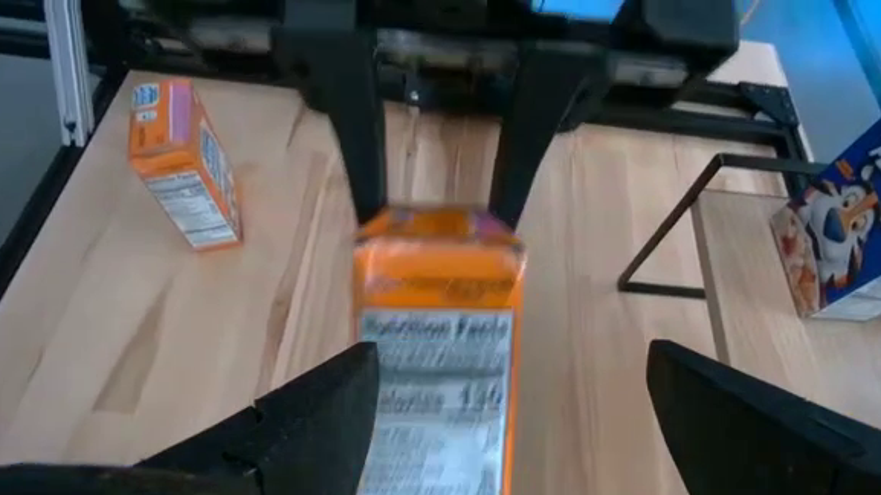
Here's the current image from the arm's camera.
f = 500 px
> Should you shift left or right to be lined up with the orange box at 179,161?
left
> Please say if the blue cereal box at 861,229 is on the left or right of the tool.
right
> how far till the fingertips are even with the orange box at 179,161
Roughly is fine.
~25 centimeters
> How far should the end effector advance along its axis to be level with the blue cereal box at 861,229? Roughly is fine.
~15 centimeters
